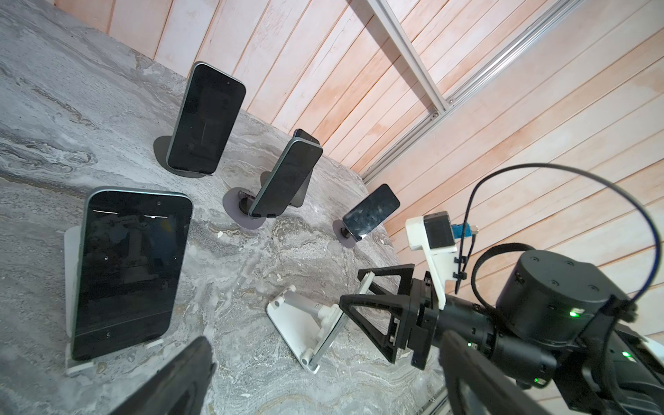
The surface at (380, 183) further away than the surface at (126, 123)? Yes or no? yes
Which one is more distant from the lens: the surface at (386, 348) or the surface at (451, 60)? surface at (451, 60)
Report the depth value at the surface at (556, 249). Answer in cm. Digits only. 60.7
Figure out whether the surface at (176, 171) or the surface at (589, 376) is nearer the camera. surface at (589, 376)
